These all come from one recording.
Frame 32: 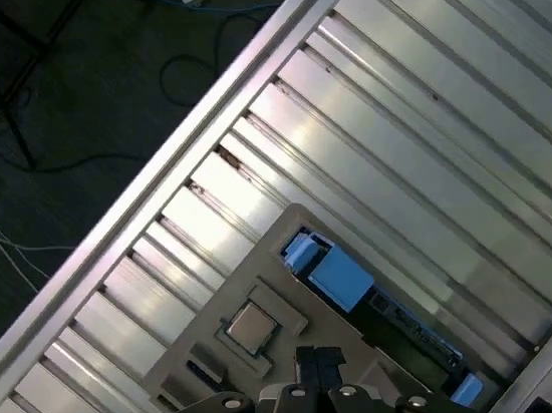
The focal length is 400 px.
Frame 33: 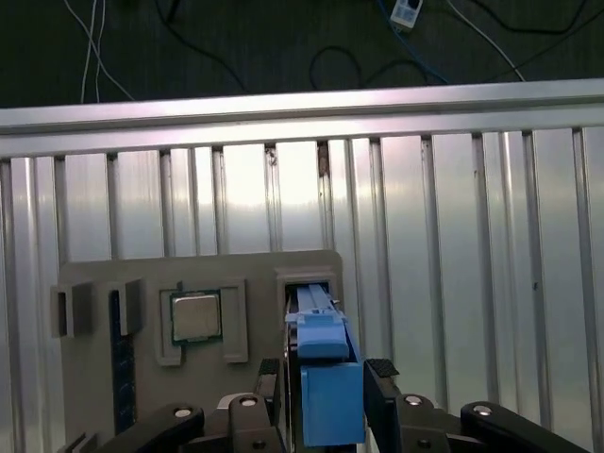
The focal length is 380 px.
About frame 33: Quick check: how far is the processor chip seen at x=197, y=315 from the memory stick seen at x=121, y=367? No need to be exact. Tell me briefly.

Approximately 6 centimeters.

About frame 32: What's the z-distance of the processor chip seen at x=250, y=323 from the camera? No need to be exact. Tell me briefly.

33 centimeters or so.

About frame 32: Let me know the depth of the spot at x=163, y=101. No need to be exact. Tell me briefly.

I'd say 121 centimeters.

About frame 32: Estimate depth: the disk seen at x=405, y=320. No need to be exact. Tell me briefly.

Estimated at 19 centimeters.

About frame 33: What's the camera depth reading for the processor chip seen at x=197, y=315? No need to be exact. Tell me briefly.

26 centimeters.

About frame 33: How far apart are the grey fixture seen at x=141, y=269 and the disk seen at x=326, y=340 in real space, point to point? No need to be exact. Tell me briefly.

Close to 19 centimeters.

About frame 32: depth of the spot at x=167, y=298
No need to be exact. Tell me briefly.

The spot at x=167, y=298 sits about 35 centimeters away.

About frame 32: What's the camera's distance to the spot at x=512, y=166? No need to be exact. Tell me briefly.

35 centimeters from the camera.

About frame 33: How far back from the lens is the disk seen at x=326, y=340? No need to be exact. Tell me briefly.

About 13 centimeters from the camera.

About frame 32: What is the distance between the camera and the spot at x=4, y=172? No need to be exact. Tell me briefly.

I'd say 120 centimeters.

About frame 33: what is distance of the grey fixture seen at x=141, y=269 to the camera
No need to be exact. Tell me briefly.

Around 27 centimeters.

